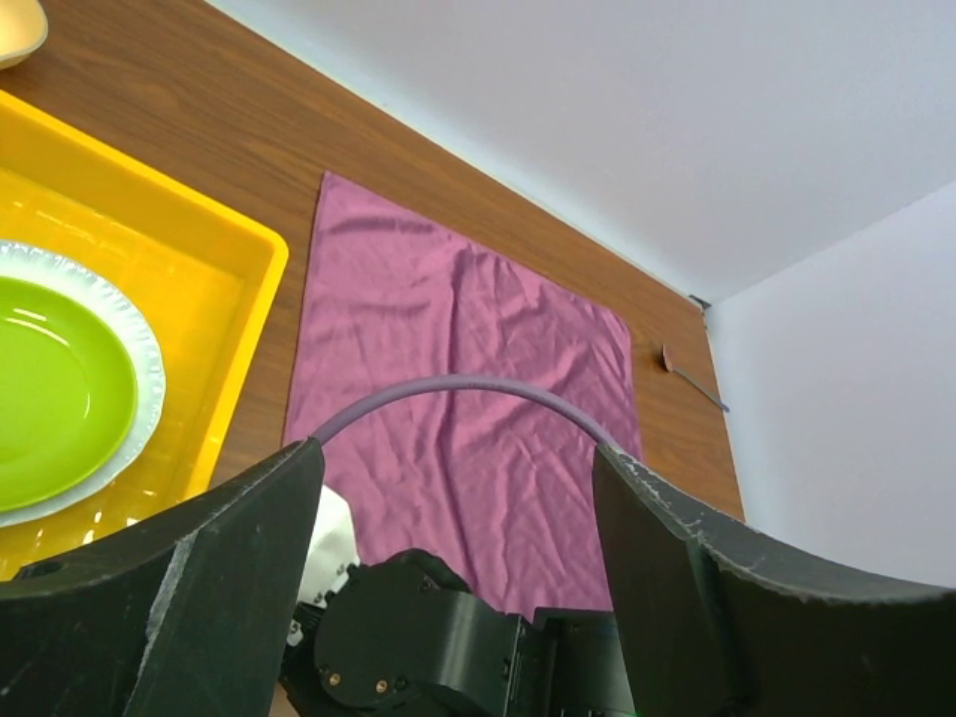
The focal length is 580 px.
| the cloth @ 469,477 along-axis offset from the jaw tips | 0.22 m |
